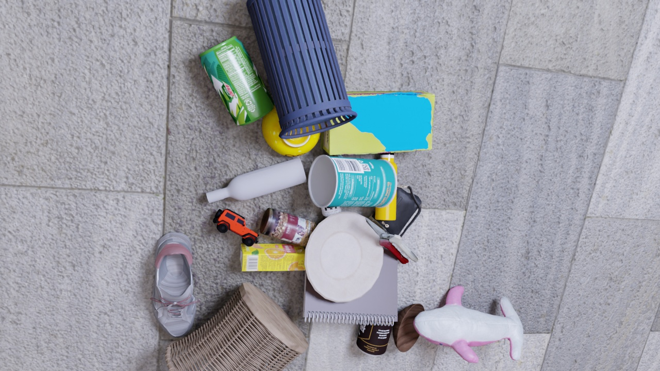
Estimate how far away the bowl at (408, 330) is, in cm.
111.8
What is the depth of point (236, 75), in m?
0.821
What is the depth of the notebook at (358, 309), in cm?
102.9
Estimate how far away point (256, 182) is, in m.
0.916
